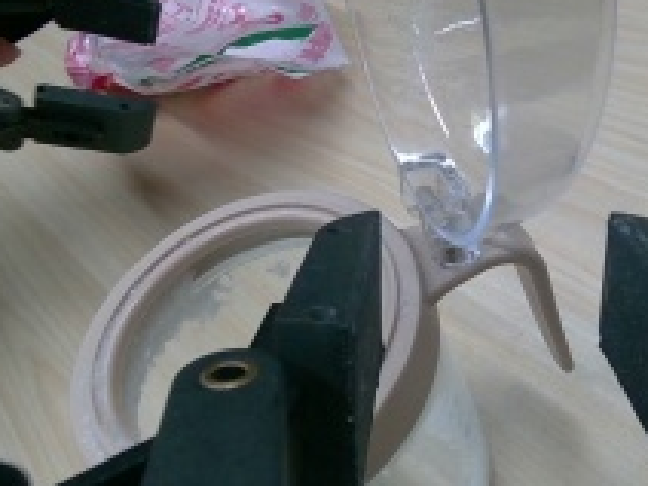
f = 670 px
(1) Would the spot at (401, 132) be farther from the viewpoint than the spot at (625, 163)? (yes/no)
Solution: No
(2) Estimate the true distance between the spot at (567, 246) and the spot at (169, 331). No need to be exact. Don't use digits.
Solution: One hundred forty-six millimetres
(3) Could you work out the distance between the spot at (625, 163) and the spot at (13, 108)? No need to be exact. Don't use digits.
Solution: Two hundred twenty-seven millimetres
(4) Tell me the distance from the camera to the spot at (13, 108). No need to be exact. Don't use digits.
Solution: Two hundred forty-four millimetres
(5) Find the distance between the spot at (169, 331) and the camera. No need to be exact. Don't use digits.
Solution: One hundred seventy-three millimetres
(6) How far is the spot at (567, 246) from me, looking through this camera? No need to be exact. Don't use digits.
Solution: Two hundred forty millimetres
